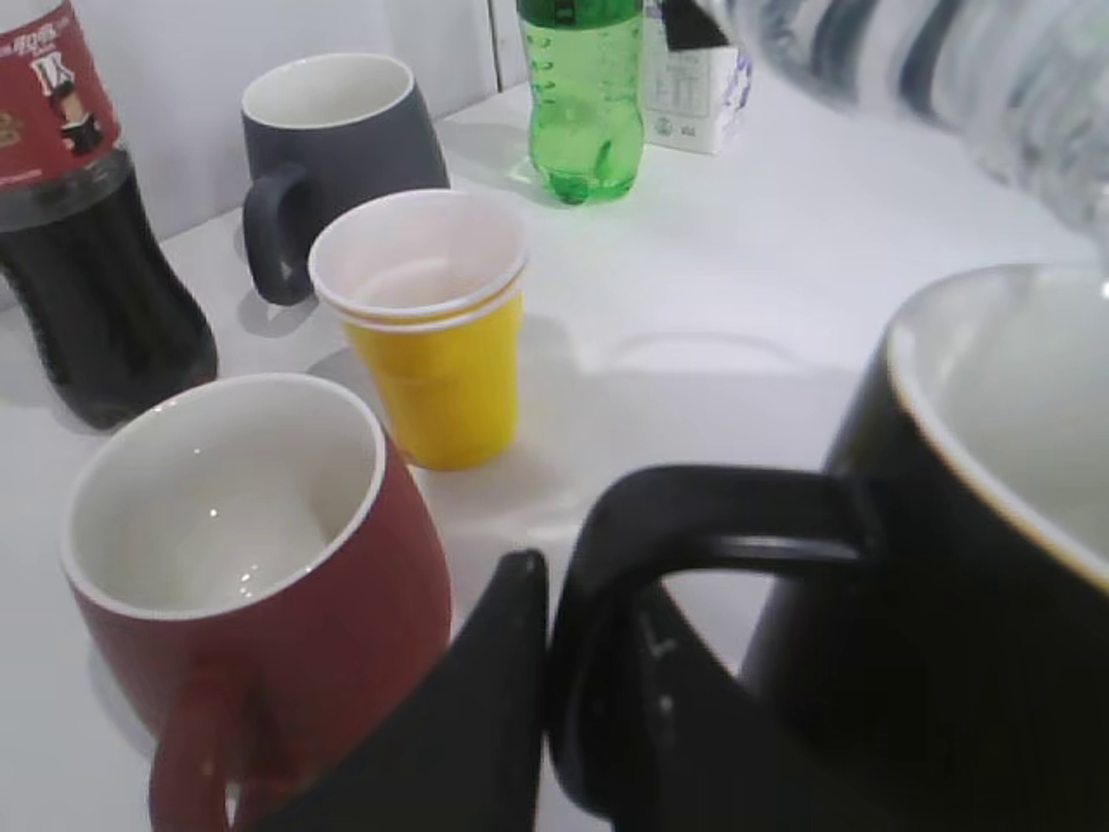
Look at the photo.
Query: To crop this photo so the brown-red mug at (259, 572) is cut out but the bright green soda bottle at (588, 96) stays in, which side should be trimmed: right or left? Format: JSON
Result: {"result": "left"}
Query: If the bright green soda bottle at (588, 96) slid steadily leftward across the picture while the dark-grey mug at (331, 146) stayed put, would their side-to-side gap shrink at first? Format: JSON
Result: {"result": "yes"}
Query: Relative to the brown-red mug at (259, 572), is steering to the right a move toward or away from it? Format: JSON
Result: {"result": "away from"}
Query: Suppose the picture is shown in a mirror. Does the dark-grey mug at (331, 146) then appear on the right? Format: JSON
Result: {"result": "yes"}
Query: If this were one lens of a stereo pair, which would show the smaller disparity between left and right images: the yellow paper cup or the bright green soda bottle at (588, 96)? Format: JSON
Result: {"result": "the bright green soda bottle"}
Query: A scan reads the image's pixels row by row starting from the bottom. Which does it reach first, the yellow paper cup or the brown-red mug at (259, 572)? Format: JSON
Result: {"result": "the brown-red mug"}
